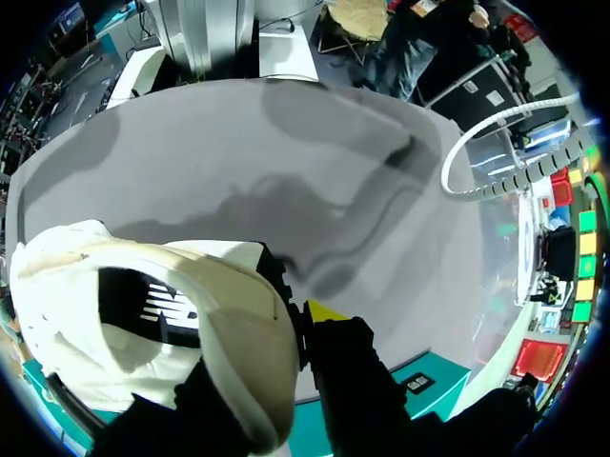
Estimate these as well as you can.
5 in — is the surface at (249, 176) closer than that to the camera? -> No
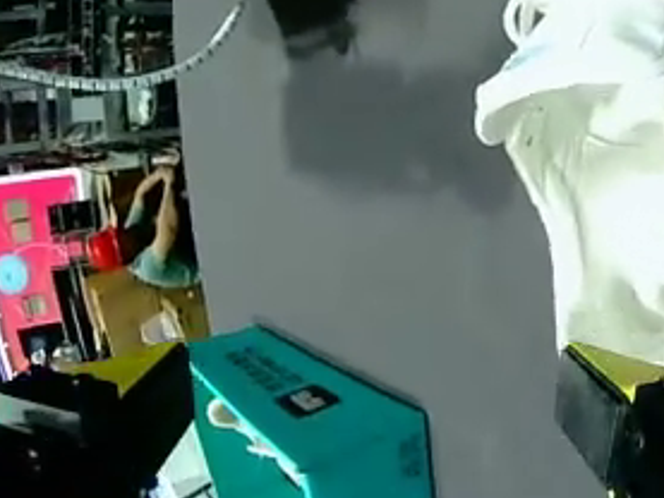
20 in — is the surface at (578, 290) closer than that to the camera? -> Yes
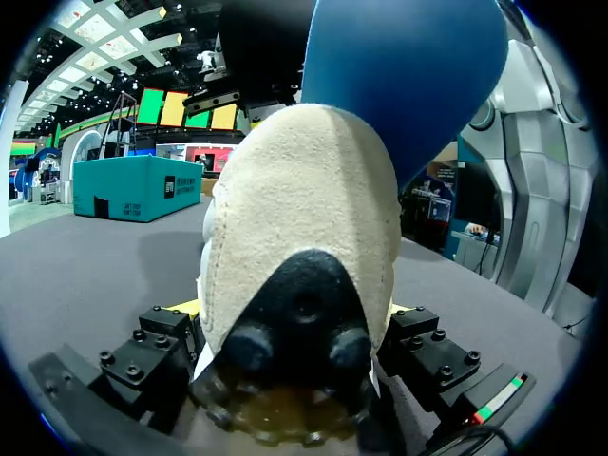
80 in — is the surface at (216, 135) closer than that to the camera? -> No
